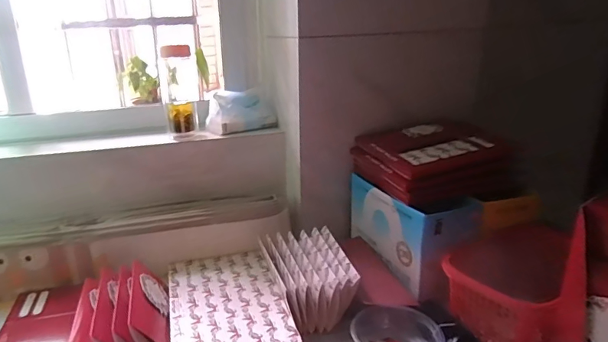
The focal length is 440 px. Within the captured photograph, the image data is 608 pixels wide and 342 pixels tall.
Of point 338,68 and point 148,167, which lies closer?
point 338,68

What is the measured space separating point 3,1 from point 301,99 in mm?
638

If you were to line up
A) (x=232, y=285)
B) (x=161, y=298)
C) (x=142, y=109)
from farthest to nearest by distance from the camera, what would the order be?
(x=142, y=109) > (x=232, y=285) > (x=161, y=298)

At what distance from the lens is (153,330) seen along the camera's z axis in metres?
0.59

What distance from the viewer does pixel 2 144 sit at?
0.87 meters

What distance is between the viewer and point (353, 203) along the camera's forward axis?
0.86 m

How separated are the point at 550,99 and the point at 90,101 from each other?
4.027 feet

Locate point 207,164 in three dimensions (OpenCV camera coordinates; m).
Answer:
(-0.285, -0.020, 1.264)

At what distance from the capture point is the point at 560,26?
1181 millimetres

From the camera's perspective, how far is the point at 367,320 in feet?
2.11

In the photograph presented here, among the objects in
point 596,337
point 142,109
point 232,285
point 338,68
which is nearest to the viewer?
point 596,337

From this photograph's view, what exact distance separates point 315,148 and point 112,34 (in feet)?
2.28

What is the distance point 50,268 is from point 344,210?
1.796 ft

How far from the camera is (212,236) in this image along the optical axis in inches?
31.89

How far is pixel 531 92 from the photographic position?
4.228ft

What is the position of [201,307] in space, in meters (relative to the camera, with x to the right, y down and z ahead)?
(-0.159, 0.211, 0.662)

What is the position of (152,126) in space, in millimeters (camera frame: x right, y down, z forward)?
(-401, -117, 1126)

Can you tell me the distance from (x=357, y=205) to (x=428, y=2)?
46.5 cm

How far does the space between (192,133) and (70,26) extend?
521 millimetres

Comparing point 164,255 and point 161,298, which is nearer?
point 161,298

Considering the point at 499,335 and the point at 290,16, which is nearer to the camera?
the point at 499,335

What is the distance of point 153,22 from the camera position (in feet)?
3.81

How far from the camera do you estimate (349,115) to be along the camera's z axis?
0.85 metres
